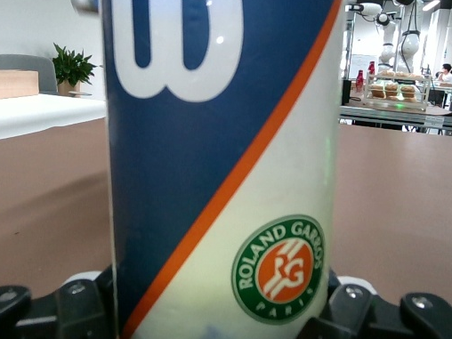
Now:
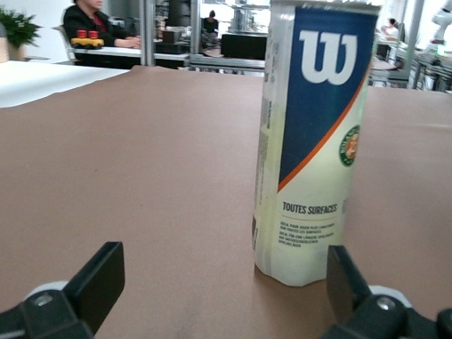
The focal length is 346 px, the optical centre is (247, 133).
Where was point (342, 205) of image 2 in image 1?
out of view
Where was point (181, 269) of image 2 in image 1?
out of view
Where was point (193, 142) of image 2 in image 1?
hidden
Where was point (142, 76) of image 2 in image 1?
hidden
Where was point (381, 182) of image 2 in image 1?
[433, 285]
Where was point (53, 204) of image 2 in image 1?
out of view
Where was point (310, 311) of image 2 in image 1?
out of view
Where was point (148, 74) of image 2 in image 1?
hidden
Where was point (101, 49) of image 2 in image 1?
hidden
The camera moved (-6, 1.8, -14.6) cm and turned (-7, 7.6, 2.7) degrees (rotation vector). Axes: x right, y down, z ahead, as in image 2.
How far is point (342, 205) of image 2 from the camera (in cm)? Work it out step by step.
Same point in image 1: out of view, so can't triangulate
Depth ≈ 25.4 cm
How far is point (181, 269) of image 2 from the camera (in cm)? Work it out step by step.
Same point in image 1: out of view, so can't triangulate
Depth ≈ 28.1 cm
